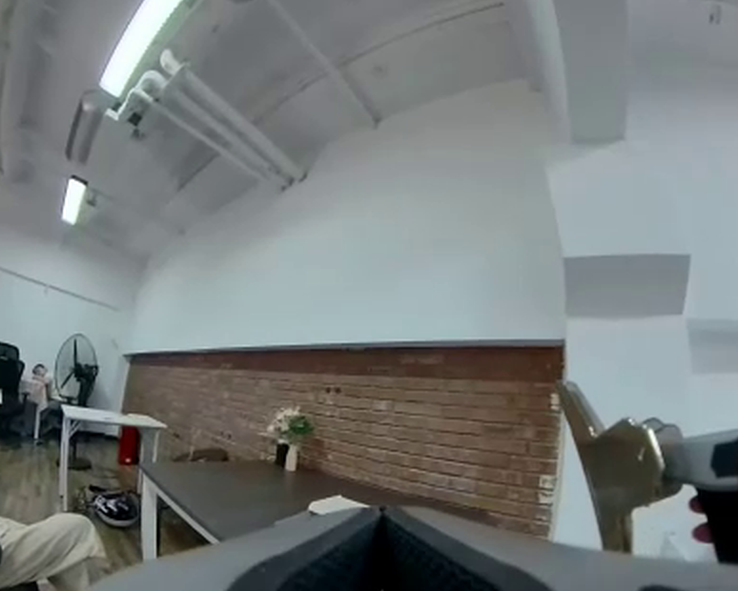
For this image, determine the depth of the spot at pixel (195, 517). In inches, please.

Maybe 22.2in.

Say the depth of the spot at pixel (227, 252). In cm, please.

Estimated at 251.0cm.

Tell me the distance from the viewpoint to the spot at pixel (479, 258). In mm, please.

1189mm from the camera.

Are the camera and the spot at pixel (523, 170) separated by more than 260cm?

No

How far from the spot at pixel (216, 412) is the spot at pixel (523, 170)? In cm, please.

Approximately 255.7cm.

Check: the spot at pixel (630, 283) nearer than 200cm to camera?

Yes

